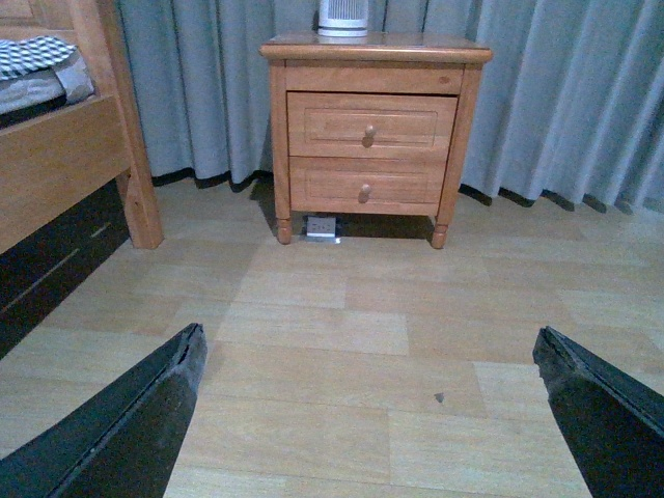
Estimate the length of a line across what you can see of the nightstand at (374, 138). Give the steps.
Real span ~ 44.2 cm
Endpoints: (272, 135), (466, 142)
Span in pixels = sqrt((466 - 272)**2 + (142 - 135)**2) = 194 px
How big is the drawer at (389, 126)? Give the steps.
Real span ~ 36.8 cm
Endpoints: (288, 123), (451, 129)
Span in pixels = sqrt((451 - 288)**2 + (129 - 123)**2) = 163 px
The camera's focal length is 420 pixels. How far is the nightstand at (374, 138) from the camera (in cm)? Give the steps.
Depth = focal length * real span / span in pixels = 420 * 44.2 / 194 = 95.7 cm
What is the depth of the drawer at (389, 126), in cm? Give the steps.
Depth = focal length * real span / span in pixels = 420 * 36.8 / 163 = 94.8 cm
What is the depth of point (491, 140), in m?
1.245
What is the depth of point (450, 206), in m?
1.026
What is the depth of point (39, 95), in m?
0.726
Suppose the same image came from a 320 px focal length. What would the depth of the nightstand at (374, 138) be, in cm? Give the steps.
Depth = focal length * real span / span in pixels = 320 * 44.2 / 194 = 72.9 cm
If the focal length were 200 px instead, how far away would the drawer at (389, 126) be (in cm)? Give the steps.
Depth = focal length * real span / span in pixels = 200 * 36.8 / 163 = 45.2 cm
